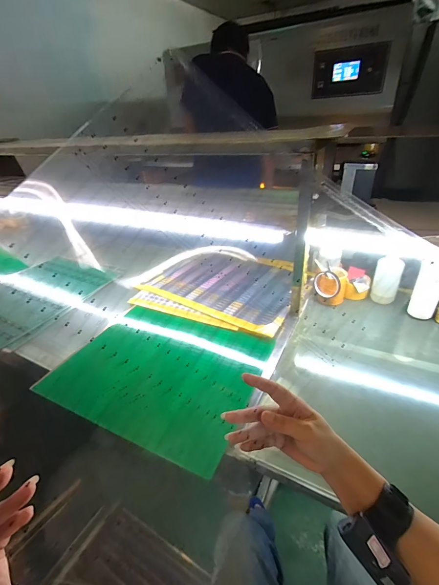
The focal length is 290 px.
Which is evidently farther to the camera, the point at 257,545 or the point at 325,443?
the point at 257,545

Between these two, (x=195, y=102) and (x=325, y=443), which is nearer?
(x=325, y=443)

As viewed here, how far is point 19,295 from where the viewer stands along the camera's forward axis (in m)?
1.076

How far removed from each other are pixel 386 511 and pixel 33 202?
6.992ft

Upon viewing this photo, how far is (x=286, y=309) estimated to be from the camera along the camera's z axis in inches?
35.52

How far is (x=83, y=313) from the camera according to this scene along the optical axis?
1349 mm

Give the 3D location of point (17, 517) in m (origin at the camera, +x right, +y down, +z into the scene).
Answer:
(-0.182, 0.204, 0.263)

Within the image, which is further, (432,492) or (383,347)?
(383,347)

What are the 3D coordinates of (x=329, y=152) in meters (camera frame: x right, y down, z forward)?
(0.327, -0.415, 0.861)

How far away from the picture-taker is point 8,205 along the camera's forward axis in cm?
174.8

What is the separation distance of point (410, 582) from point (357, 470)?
0.102m

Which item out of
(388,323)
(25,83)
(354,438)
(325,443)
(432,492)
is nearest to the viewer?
(325,443)

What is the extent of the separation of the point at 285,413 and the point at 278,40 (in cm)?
198.0

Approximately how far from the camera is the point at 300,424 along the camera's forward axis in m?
0.362

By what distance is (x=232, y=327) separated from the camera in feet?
2.847

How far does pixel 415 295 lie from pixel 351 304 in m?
0.296

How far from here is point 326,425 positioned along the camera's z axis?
0.368 meters

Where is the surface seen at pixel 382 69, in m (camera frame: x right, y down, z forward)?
(0.756, -1.038, 1.351)

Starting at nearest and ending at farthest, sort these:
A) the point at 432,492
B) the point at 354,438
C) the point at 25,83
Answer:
the point at 432,492 → the point at 354,438 → the point at 25,83

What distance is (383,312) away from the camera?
93.7cm

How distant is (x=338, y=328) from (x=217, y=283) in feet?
1.482

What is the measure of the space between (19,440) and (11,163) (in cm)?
146.4

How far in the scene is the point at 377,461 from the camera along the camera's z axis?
601 millimetres
